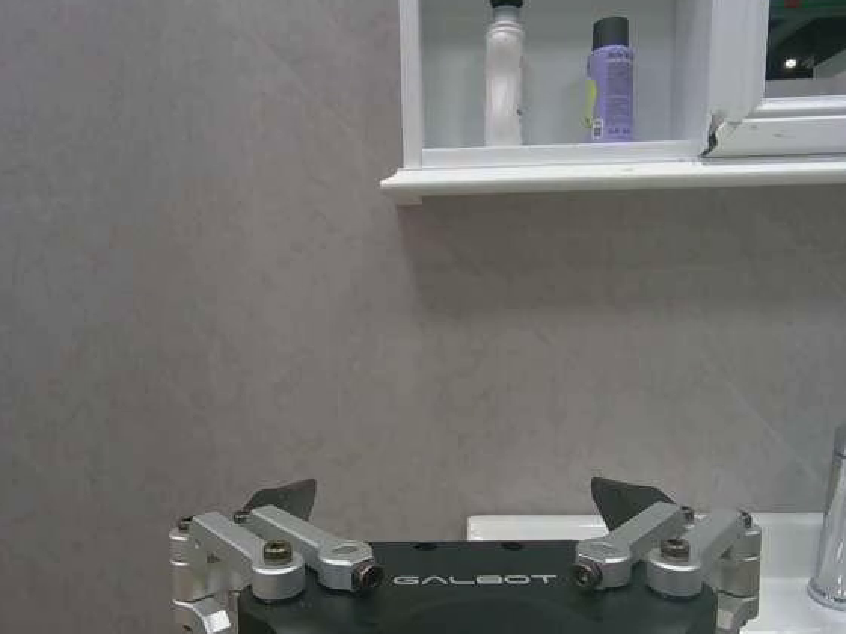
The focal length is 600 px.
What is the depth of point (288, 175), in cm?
67.1
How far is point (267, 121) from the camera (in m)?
0.663
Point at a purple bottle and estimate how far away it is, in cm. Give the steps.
Position in the image: (611, 59)
Endpoints: (609, 17), (609, 141)
Size in pixels = 141 − 17 = 124 px
True size ≈ 11.8 cm
Depth = focal length × true size ÷ size in pixels = 600 × 11.8 ÷ 124 = 57.1 cm
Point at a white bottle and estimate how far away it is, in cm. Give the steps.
Position in the image: (504, 36)
Endpoints: (486, 69), (523, 70)
Size in pixels = √((523 − 486)² + (70 − 69)²) = 37 px
True size ≈ 3.5 cm
Depth = focal length × true size ÷ size in pixels = 600 × 3.5 ÷ 37 = 56.8 cm
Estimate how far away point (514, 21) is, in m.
0.571
